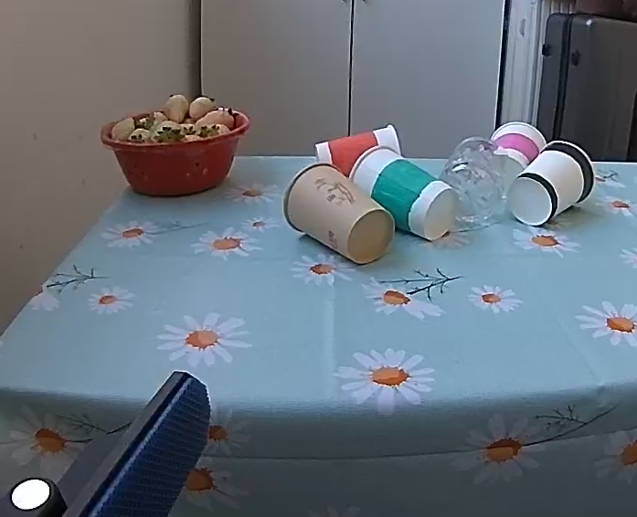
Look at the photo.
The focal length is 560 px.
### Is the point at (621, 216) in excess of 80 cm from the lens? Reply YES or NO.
NO

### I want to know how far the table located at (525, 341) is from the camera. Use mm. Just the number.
374

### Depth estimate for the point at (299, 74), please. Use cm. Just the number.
182.0

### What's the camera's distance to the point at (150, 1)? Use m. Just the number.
1.353

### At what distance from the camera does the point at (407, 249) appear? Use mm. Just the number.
514

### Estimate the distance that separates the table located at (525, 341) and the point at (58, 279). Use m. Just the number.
0.390

